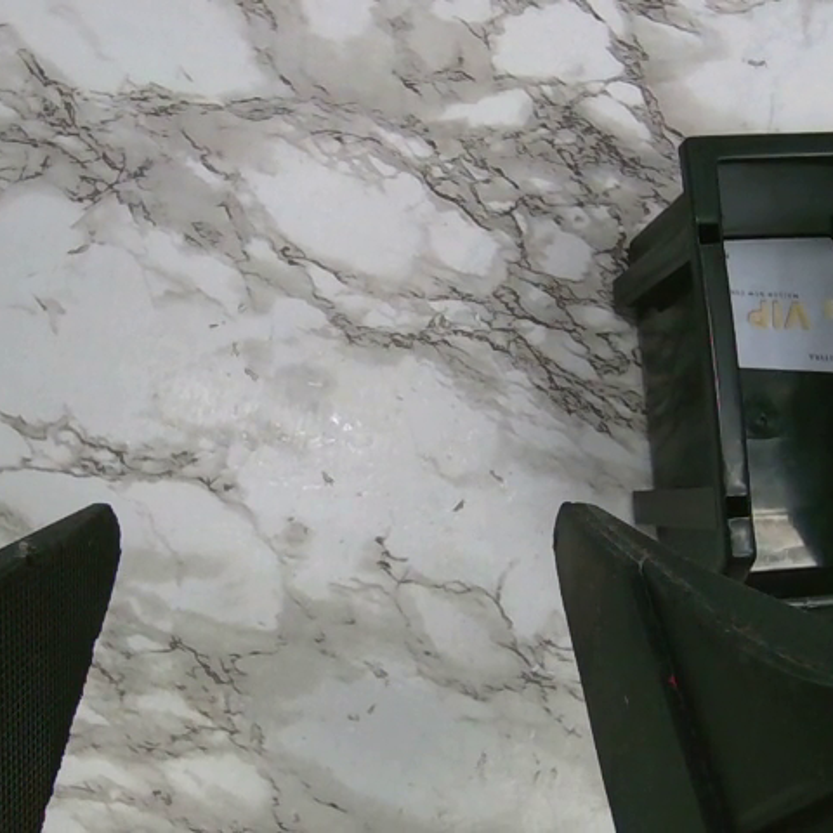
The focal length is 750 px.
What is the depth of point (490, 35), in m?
0.34
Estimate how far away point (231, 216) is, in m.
0.32
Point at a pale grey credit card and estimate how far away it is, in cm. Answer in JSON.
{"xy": [792, 276], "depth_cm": 32.3}
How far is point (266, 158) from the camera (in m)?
0.33
